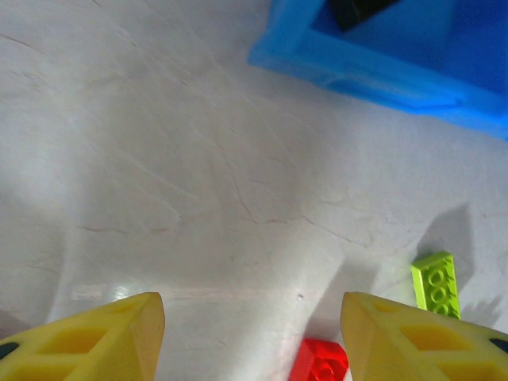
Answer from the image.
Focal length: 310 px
1. Does nudging the red lego @ (321, 360) on its left side, as the camera sees it, move it closer or farther, relative to the green brick @ (432, 271)?
Options: farther | closer
closer
2. If someone viewed this photo upside down, would the red lego @ (321, 360) look lower than the green brick @ (432, 271) to them?
Options: yes | no
no
3. Is the green brick @ (432, 271) lost if only the right half of the frame is kept?
Options: no | yes
no
4. If the gripper moved a little to the left in this view, would it get closer to the red lego @ (321, 360)?
Options: no | yes
no
5. Trimming the picture strip by strip from its bottom, does the green brick @ (432, 271) survive longer than the red lego @ (321, 360)?
Options: no | yes
yes
